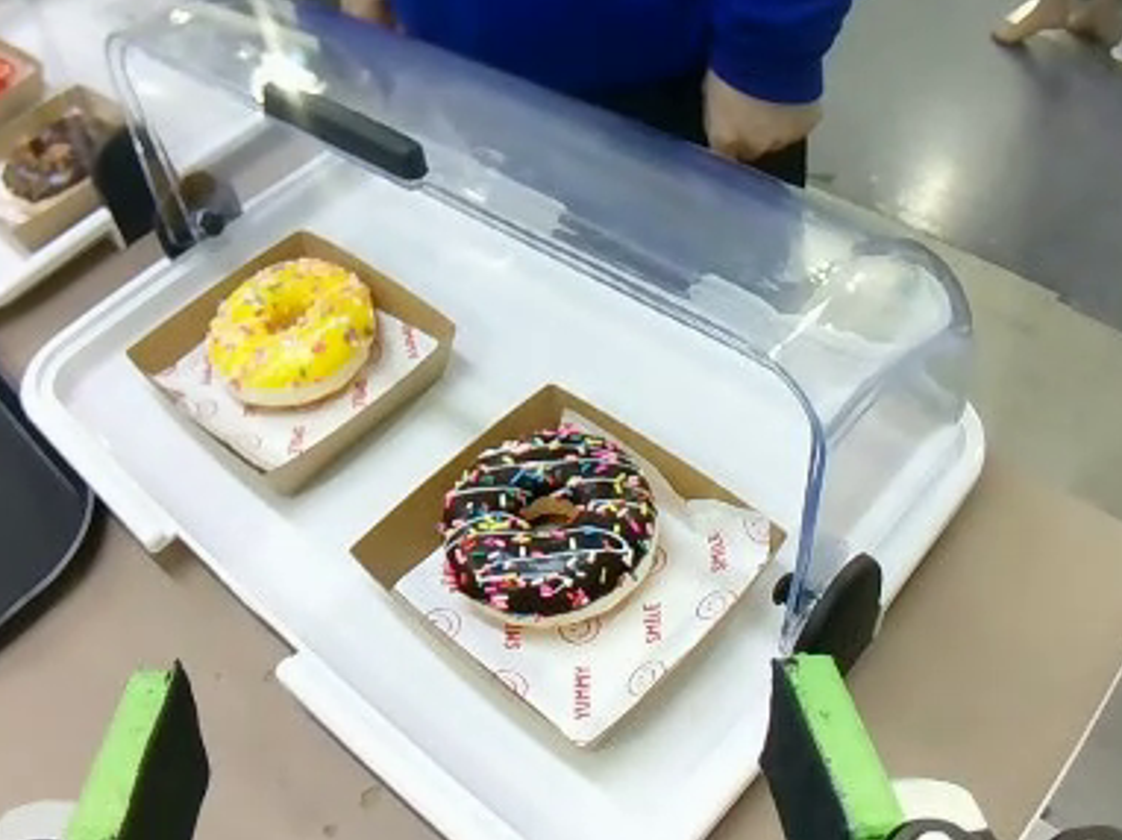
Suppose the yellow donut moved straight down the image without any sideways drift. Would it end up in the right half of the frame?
no
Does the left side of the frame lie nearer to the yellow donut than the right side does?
yes
